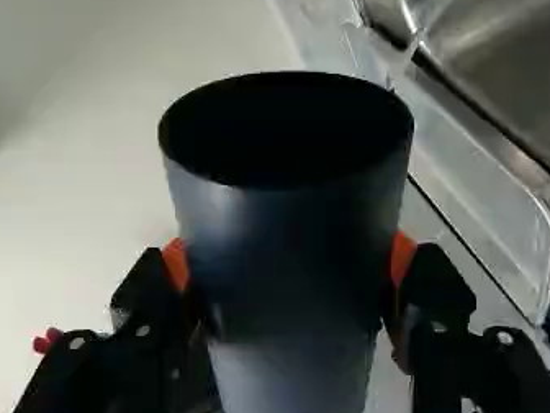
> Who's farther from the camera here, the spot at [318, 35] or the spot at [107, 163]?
The spot at [107, 163]
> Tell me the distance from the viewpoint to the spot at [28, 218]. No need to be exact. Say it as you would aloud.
Fifty-eight centimetres
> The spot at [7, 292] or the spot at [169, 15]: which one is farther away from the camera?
The spot at [7, 292]
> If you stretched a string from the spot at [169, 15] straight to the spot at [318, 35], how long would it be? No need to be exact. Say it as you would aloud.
Eighteen centimetres
